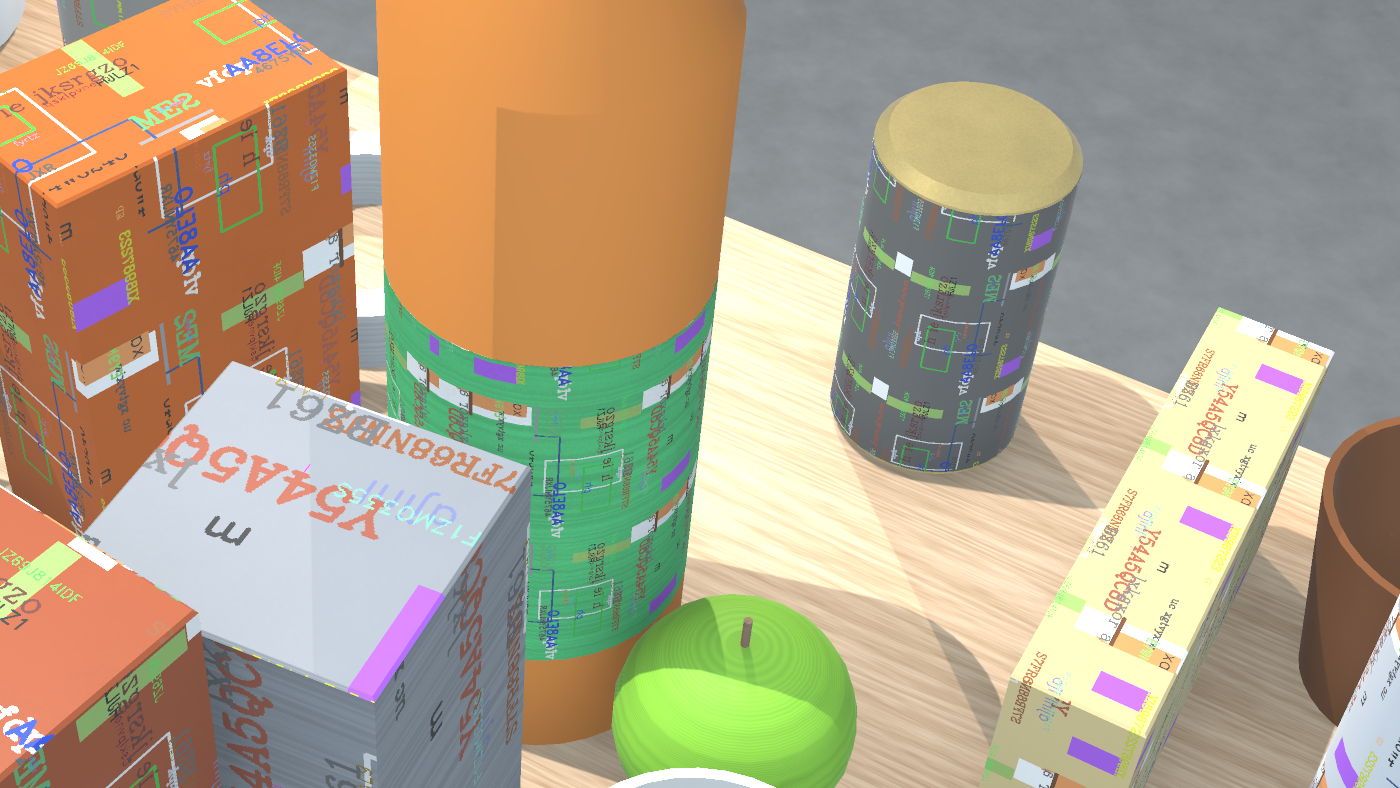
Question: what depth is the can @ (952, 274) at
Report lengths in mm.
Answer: Around 668mm.

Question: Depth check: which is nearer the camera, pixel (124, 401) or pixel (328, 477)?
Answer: Pixel (328, 477).

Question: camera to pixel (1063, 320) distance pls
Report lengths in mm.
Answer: Around 2068mm.

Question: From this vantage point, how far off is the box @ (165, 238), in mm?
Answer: Around 594mm.

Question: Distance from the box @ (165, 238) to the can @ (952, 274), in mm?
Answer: Around 238mm.

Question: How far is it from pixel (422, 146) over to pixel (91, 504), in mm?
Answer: Around 207mm.

